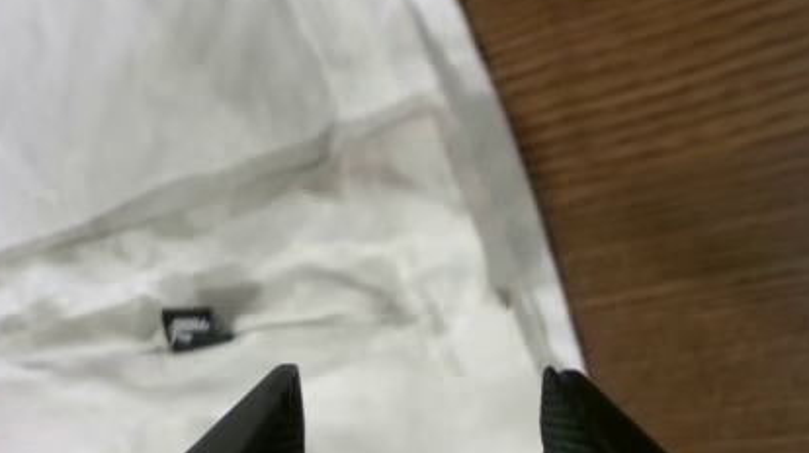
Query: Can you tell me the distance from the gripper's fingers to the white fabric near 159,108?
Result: approximately 116 mm
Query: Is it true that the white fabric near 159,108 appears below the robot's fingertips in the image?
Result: no
